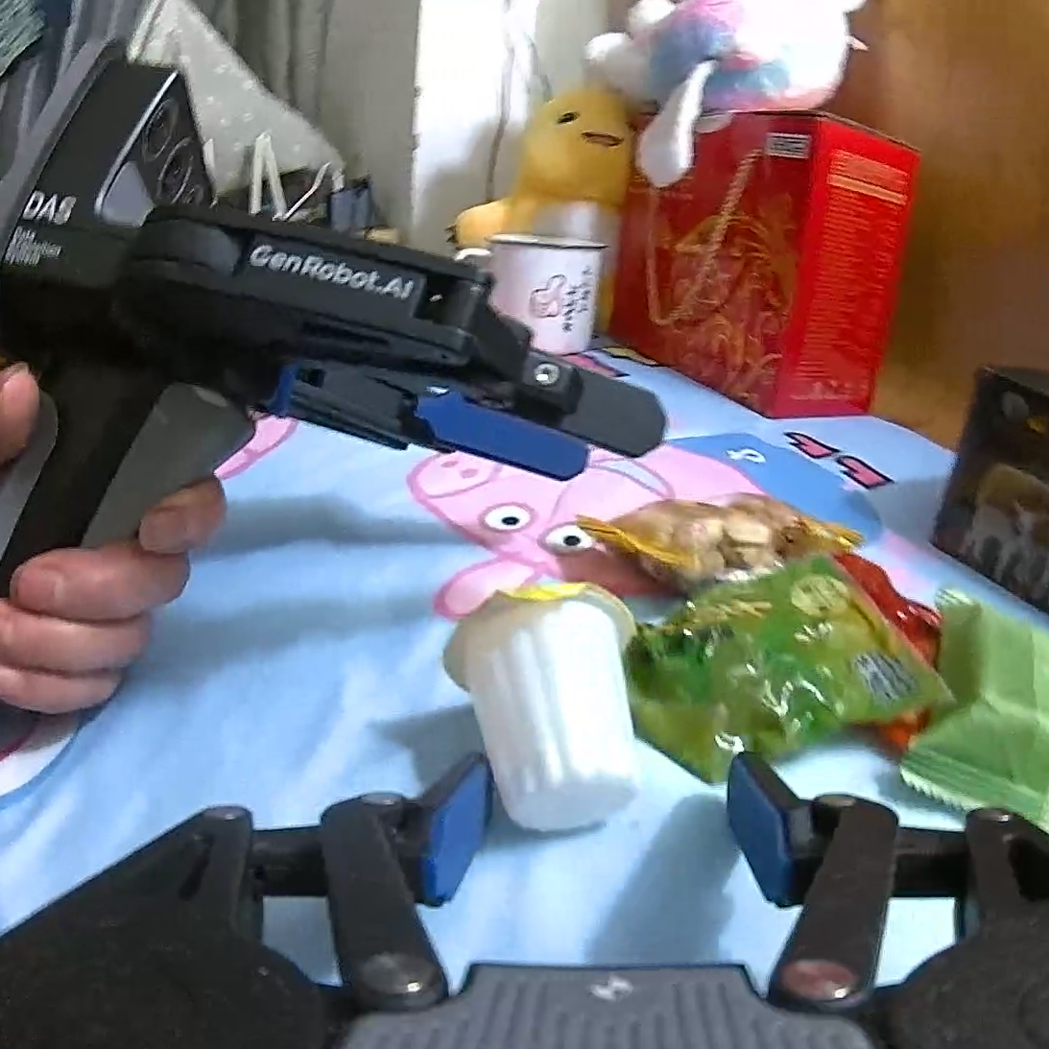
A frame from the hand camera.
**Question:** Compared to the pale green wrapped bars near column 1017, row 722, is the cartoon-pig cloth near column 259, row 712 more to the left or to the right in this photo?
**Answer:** Left

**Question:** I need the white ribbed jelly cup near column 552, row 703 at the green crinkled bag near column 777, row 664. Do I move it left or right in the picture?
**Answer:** Right

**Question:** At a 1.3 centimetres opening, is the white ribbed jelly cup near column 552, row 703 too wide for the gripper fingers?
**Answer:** Yep

